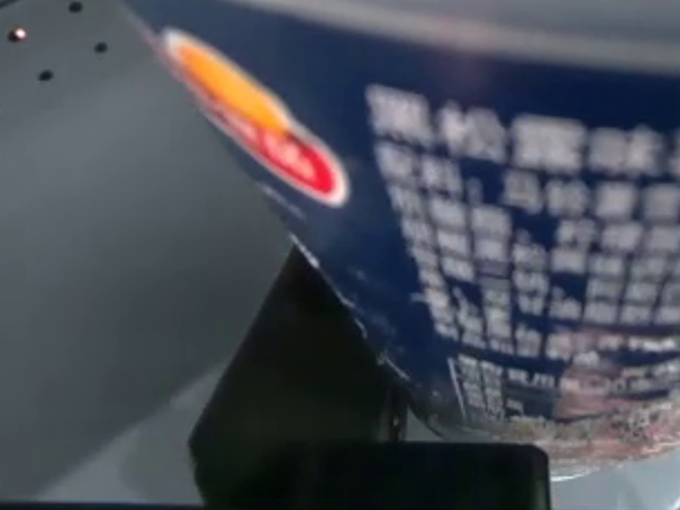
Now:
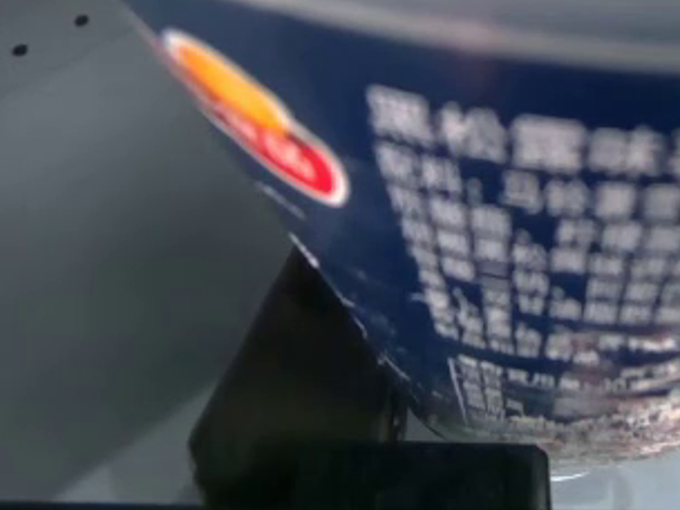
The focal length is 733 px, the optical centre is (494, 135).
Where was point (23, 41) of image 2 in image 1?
[48, 67]
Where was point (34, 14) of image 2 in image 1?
[59, 43]
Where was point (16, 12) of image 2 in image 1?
[43, 42]
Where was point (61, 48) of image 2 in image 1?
[82, 74]
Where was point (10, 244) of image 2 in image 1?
[32, 251]
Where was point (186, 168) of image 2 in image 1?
[192, 182]
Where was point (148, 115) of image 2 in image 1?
[160, 133]
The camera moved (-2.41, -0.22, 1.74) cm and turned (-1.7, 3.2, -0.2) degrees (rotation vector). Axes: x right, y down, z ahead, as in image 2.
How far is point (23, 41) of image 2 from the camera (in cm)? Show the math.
Same point in image 1: (48, 67)
Lens distortion: small
Corrected for the turn = (48, 67) rotated by (1.7, -3.2, 0.2) degrees = (-11, 40)
Parallax in x = -11 − 23 = -34 px
Pixels from centre = -11 − 494 = -505 px
Depth = (focal length × move right − pixels from centre × move ahead) ÷ parallax = (733 × (-2.41) − (-505) × 1.74) ÷ (-34) = (-1766.53 − (-878.7)) ÷ (-34) = -887.83 ÷ (-34) = 26.1 cm
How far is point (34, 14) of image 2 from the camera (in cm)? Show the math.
Same point in image 1: (59, 43)
Lens distortion: small
Corrected for the turn = (59, 43) rotated by (1.7, -3.2, 0.2) degrees = (0, 15)
Parallax in x = 0 − 34 = -34 px
Pixels from centre = 0 − 494 = -494 px
Depth = (focal length × move right − pixels from centre × move ahead) ÷ parallax = (733 × (-2.41) − (-494) × 1.74) ÷ (-34) = (-1766.53 − (-859.56)) ÷ (-34) = -906.97 ÷ (-34) = 26.7 cm
